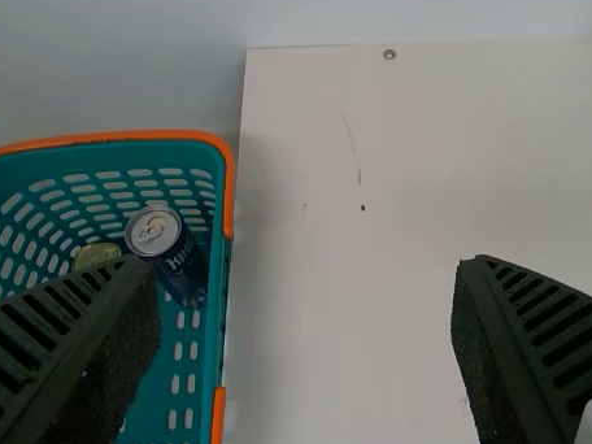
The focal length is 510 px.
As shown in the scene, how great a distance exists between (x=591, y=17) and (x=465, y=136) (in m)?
0.22

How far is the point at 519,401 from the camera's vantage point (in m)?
0.07

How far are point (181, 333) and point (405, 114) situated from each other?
0.36 metres

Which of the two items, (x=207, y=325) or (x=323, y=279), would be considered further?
(x=323, y=279)

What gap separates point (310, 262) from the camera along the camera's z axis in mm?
480

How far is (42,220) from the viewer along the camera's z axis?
58.6cm

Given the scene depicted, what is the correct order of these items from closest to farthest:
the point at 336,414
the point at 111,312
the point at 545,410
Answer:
the point at 545,410, the point at 111,312, the point at 336,414

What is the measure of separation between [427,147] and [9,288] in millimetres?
456

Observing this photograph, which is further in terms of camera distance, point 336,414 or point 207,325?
point 336,414

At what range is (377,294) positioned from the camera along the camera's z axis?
45.9 centimetres

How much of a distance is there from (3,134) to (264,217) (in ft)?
1.30

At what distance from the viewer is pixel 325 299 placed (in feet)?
1.52

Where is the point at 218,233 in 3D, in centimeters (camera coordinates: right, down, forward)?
(-6.3, 0.9, 42.9)

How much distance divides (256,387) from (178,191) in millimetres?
247

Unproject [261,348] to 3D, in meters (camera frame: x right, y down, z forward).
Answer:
(-0.029, 0.111, 0.448)

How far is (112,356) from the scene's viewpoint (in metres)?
0.10

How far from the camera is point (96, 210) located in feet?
2.00

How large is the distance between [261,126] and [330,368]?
0.27 meters

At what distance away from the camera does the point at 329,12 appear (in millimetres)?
565

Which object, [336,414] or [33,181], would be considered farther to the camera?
[33,181]

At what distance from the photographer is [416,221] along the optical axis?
488 millimetres

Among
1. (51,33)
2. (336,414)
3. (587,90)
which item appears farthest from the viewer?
(51,33)

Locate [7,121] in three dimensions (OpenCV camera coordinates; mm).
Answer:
(-371, -130, 683)
